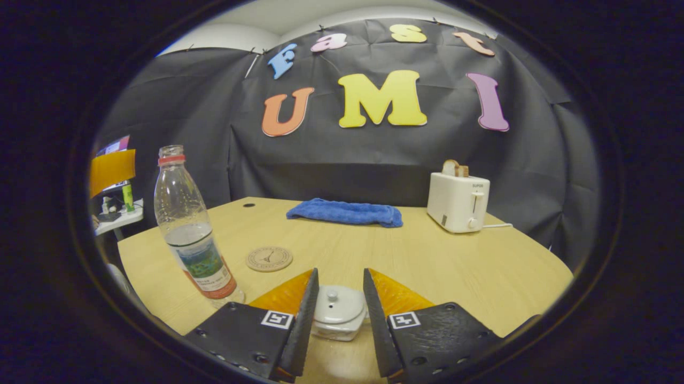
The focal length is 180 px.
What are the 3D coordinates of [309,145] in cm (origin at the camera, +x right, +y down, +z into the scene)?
(-15.6, -26.1, 72.7)

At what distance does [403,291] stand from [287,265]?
23.6cm

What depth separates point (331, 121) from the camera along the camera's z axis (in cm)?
68.3

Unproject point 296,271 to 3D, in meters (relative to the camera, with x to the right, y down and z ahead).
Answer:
(-0.081, 0.144, 0.256)

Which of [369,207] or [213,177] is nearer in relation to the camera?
[369,207]

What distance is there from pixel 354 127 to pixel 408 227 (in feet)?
1.599

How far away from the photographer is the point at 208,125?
2.407 feet

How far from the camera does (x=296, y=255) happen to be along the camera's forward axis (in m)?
0.310

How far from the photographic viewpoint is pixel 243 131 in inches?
32.62

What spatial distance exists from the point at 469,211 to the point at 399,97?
0.546 meters

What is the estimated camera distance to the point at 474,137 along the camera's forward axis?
18.11 inches

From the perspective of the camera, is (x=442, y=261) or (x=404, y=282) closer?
(x=404, y=282)

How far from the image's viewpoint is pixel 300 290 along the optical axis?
9.8cm

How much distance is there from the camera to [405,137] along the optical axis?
0.582 metres

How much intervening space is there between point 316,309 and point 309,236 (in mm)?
325

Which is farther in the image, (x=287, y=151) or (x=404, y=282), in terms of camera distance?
(x=287, y=151)

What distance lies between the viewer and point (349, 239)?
0.396 m

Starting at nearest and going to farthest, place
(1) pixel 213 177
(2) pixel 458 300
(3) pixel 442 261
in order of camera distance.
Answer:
(2) pixel 458 300 → (3) pixel 442 261 → (1) pixel 213 177

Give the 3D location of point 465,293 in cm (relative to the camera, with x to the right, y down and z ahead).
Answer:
(18.2, 16.5, 16.4)

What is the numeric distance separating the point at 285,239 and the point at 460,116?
2.438ft

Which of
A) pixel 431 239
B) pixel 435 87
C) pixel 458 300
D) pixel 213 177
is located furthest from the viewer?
pixel 213 177

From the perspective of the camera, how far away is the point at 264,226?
45.5 centimetres

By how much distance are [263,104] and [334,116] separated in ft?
1.746
